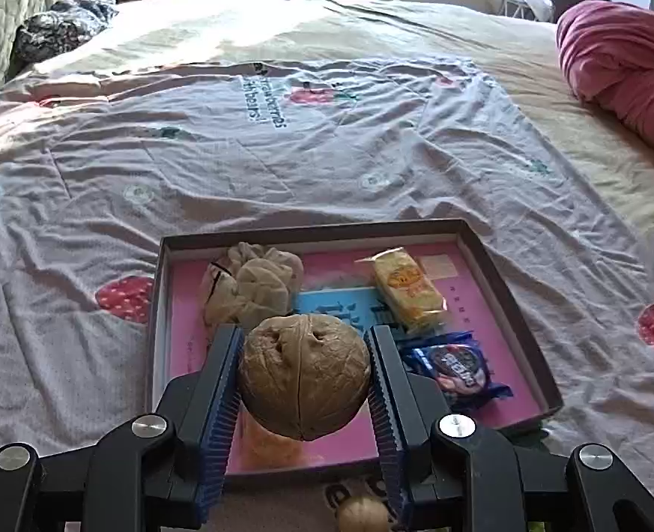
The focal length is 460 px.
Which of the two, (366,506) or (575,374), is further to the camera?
(575,374)

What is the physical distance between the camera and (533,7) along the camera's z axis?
2.211 meters

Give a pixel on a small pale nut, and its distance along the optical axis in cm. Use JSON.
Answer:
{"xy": [361, 518], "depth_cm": 26.1}

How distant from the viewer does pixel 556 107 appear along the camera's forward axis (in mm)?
817

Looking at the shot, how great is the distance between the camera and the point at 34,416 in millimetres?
293

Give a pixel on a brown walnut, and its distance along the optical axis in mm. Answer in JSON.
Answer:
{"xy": [303, 374], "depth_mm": 100}

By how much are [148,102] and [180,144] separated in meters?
0.151

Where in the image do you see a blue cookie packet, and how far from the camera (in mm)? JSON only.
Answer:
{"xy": [457, 369], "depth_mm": 339}

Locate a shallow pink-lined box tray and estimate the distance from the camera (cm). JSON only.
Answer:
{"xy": [494, 275], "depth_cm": 41.9}

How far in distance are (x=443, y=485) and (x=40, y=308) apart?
0.409 m

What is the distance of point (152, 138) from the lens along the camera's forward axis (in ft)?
1.884

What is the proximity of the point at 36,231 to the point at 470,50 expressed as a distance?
1053 mm

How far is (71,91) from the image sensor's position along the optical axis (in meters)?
0.672

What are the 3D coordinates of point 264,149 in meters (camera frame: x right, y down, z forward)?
(-0.080, -0.147, 0.572)

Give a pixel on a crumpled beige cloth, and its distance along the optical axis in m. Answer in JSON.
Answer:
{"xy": [249, 284], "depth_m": 0.372}

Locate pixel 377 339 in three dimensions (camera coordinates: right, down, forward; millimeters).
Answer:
(13, 18, 114)

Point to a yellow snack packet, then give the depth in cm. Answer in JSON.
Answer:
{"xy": [408, 290], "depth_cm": 39.6}

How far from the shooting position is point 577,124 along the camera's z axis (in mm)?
763

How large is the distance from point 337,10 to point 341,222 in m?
1.022

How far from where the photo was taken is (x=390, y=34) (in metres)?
1.086

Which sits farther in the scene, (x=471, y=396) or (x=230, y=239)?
(x=230, y=239)

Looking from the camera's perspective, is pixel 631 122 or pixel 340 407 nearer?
pixel 340 407

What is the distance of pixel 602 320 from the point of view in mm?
413
